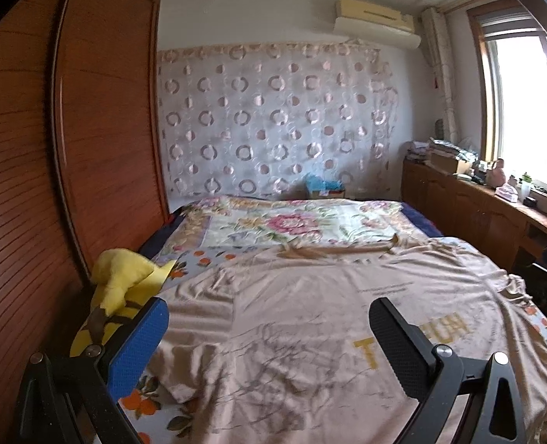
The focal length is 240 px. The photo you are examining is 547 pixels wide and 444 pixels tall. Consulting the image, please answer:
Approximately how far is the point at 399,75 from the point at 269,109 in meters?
1.28

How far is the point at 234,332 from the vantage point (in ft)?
0.85

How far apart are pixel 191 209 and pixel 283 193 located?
1001mm

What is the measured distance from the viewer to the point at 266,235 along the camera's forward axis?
1026mm

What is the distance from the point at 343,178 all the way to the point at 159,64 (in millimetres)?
1962

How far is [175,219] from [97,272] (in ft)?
2.56

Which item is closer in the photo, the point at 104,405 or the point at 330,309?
the point at 104,405

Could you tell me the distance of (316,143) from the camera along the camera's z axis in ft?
6.43

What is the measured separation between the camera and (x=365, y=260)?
0.40 m

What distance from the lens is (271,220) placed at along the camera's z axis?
1189mm

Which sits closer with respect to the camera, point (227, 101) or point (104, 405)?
point (104, 405)

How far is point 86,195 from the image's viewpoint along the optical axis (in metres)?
0.59

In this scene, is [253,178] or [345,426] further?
[253,178]

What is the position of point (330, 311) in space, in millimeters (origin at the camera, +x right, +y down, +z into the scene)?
(75, 116, 293)

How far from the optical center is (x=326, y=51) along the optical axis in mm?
1649

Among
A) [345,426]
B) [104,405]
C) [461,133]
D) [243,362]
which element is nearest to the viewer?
[104,405]

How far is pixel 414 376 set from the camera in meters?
0.06

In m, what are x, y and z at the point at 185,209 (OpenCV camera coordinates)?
(-0.501, -0.078, 1.310)

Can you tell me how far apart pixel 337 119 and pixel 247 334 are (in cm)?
199.1

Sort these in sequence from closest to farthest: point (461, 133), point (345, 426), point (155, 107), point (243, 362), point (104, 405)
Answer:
point (104, 405)
point (345, 426)
point (243, 362)
point (155, 107)
point (461, 133)

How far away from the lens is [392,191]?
6.864 ft

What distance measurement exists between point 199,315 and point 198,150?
1891 mm

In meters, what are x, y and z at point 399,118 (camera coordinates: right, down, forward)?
(1.161, -0.965, 1.855)
